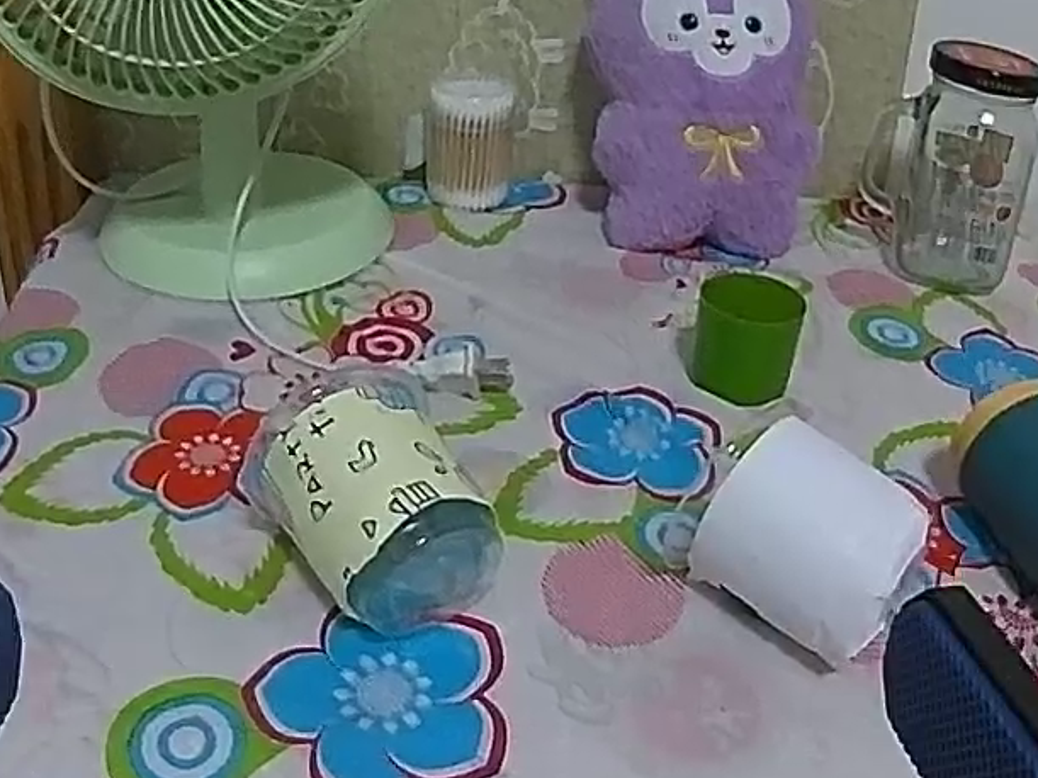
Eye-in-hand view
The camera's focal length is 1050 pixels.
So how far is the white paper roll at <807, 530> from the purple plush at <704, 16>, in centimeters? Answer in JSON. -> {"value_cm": 35.2}
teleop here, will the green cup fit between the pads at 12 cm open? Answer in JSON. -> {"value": true}
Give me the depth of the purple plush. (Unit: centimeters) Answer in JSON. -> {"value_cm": 58.2}
